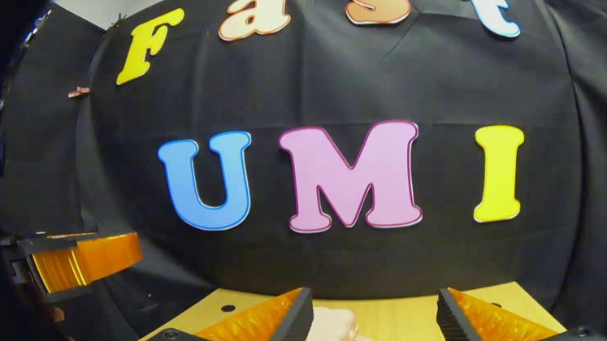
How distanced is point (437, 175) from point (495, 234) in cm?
28.1

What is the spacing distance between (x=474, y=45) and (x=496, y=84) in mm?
150

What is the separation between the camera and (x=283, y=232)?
27.72 inches

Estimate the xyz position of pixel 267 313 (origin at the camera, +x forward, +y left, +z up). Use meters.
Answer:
(0.110, 0.022, -0.079)

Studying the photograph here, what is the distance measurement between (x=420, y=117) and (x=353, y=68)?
0.230 m

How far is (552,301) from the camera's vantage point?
0.509m

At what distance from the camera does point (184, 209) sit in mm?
736

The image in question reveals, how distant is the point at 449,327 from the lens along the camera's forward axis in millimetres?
90

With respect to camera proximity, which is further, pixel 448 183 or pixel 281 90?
pixel 281 90

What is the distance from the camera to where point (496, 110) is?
1.828ft

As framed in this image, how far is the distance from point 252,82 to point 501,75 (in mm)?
723

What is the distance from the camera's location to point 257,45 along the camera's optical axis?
2.246ft

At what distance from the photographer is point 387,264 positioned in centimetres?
66.9

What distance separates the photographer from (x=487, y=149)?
567 millimetres

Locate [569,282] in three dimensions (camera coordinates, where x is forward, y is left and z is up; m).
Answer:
(0.465, -0.902, -0.465)

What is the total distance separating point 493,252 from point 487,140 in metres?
0.390

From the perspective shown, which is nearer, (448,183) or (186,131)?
(448,183)

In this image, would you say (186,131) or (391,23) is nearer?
(391,23)

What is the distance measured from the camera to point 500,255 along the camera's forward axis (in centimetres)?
57.9

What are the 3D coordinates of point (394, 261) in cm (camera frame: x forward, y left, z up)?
(66.1, -24.6, -29.6)

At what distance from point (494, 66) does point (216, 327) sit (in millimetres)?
856
